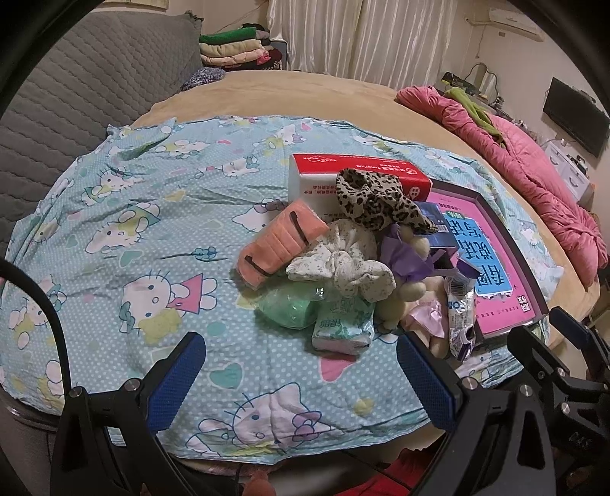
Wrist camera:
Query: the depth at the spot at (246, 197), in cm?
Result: Looks like 32.3 cm.
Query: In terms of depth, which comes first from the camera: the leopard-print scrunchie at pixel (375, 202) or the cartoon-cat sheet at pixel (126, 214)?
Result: It looks like the leopard-print scrunchie is nearer.
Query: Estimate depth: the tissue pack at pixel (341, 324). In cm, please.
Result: It's 18.9 cm away.
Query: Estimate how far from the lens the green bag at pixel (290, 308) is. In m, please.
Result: I'd estimate 0.194 m.
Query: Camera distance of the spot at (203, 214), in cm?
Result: The depth is 29.6 cm.
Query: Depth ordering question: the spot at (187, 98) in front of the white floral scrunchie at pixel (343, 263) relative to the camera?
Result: No.
